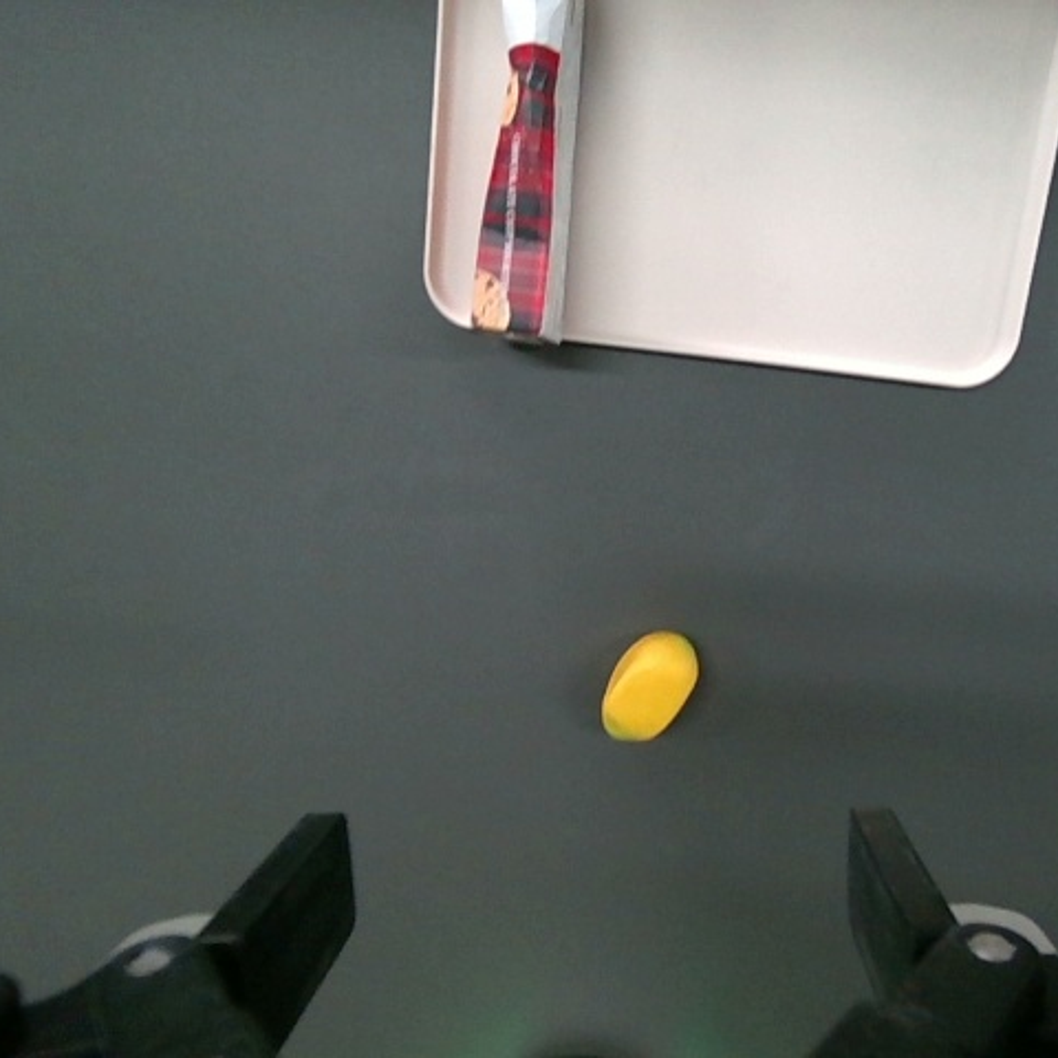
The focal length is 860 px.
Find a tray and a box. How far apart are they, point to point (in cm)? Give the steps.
Tray: at (827, 197), depth ≈ 51.6 cm
Box: at (525, 188), depth ≈ 46.9 cm
Gap in the image plane ≈ 17.6 cm
Depth gap = 51.6 − 46.9 = 4.7 cm
Total distance = √(gap in the image plane² + depth gap²) = √(17.6² + 4.7²) = 18.2 cm
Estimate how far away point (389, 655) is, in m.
0.589
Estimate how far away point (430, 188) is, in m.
0.516
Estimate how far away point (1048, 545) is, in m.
0.561
